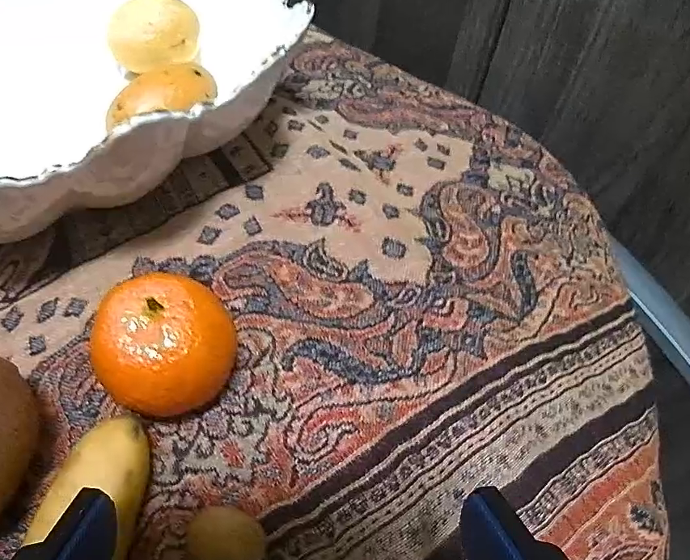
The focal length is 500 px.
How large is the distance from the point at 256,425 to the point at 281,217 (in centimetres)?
9.7

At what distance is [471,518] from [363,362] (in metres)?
0.08

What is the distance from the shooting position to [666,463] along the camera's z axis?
338 mm

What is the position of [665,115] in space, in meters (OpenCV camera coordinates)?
(0.202, -0.110, 0.255)

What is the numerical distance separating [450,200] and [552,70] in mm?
159

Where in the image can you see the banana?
(103,486)

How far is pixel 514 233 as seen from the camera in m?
0.24

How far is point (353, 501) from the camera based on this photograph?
0.15 metres

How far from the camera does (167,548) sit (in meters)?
0.13

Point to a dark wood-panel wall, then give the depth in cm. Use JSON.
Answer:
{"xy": [644, 2], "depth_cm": 22.8}

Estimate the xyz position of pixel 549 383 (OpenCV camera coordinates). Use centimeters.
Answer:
(8.2, 3.8, 18.4)

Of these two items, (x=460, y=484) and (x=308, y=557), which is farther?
(x=460, y=484)

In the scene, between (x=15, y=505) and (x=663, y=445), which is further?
(x=663, y=445)

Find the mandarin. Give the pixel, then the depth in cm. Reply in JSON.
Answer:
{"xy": [163, 343], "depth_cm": 13.6}

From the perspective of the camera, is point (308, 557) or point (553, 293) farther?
point (553, 293)

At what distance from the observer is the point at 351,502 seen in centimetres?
14.5

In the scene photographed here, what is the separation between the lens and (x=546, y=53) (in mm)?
305

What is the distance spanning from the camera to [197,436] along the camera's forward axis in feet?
0.50

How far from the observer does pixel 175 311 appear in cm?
14.0

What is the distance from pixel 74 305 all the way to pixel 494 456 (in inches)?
6.66

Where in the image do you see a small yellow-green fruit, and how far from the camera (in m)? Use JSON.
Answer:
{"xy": [226, 543], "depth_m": 0.117}
